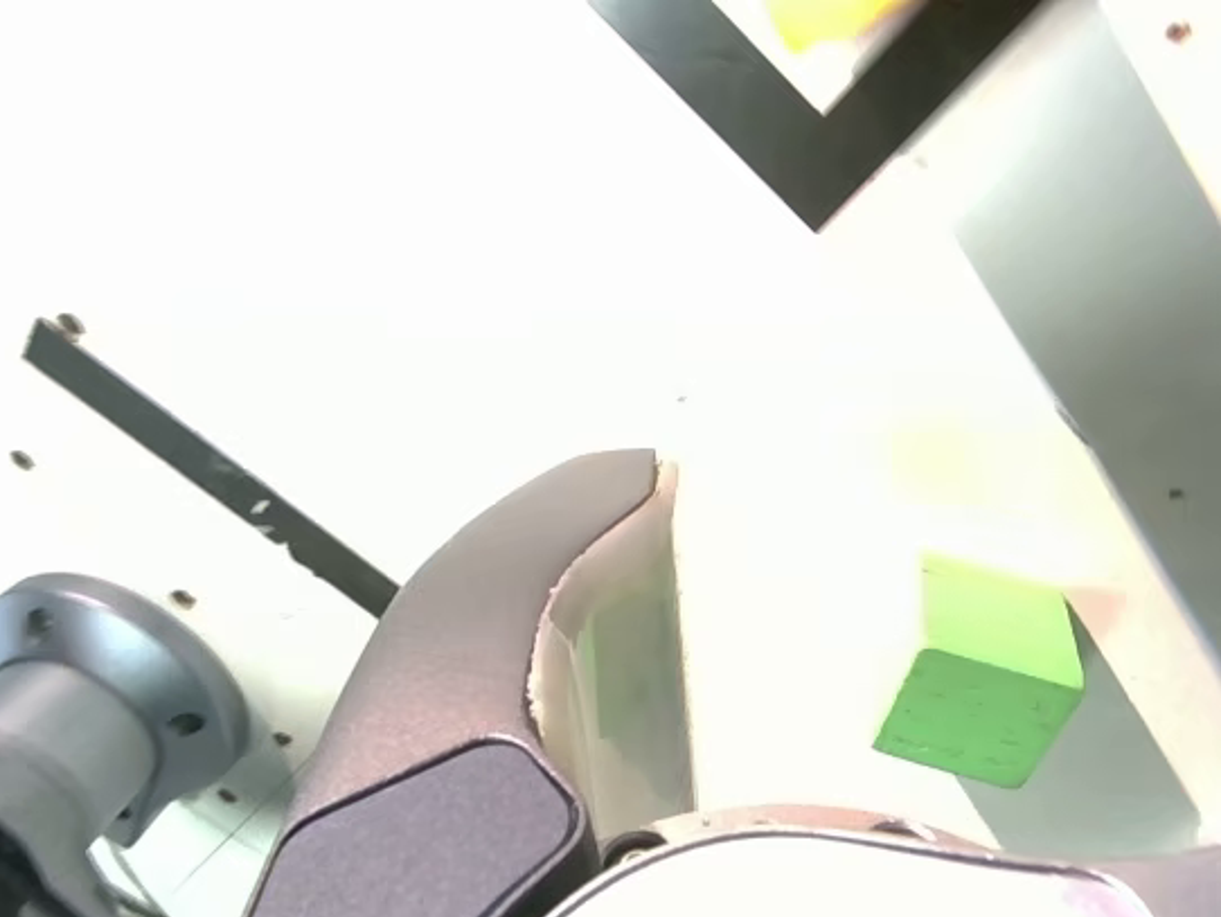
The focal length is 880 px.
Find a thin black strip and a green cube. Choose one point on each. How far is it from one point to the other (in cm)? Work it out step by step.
Thin black strip: pixel (217, 474), depth ≈ 27.5 cm
Green cube: pixel (994, 686), depth ≈ 20.1 cm
Gap across the image ≈ 22.3 cm
Depth gap = 27.5 - 20.1 = 7.4 cm
Total distance = √(gap across the image² + depth gap²) = √(22.3² + 7.4²) = 23.5 cm
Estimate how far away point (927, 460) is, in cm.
22.2
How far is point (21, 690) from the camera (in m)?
0.302
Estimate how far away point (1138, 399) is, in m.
0.203
